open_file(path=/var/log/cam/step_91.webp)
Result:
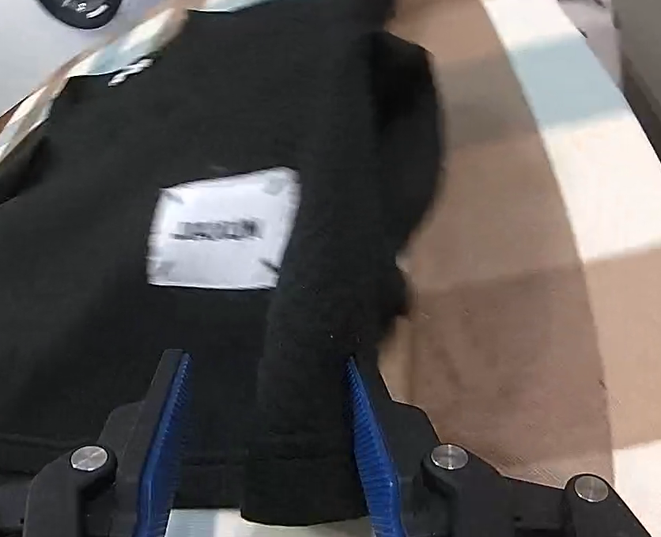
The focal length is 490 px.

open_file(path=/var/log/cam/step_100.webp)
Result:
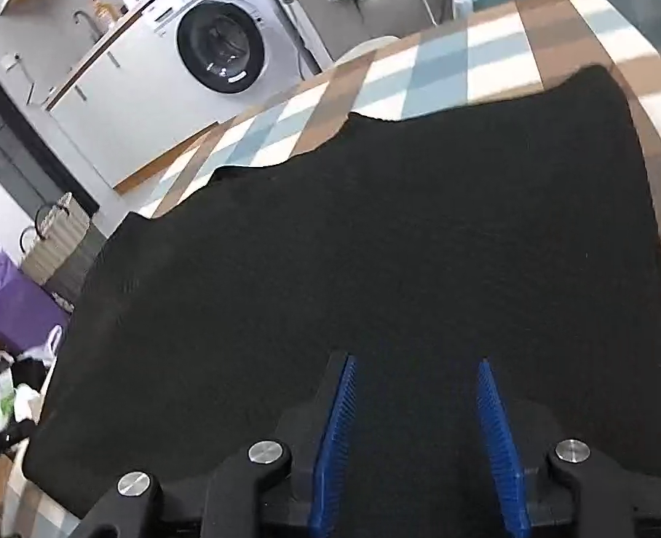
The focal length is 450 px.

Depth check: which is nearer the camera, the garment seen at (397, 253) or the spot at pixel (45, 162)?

Closer: the garment seen at (397, 253)

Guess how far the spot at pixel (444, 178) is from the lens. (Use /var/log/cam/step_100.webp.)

Depth: 10.7 in.

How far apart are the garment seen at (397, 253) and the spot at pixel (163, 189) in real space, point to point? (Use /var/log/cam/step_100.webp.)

Looks like 20.7 in.

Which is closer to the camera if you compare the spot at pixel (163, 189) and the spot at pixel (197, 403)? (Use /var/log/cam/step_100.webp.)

Closer: the spot at pixel (197, 403)

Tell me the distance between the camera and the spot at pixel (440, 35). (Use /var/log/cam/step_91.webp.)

I'd say 10.4 in.

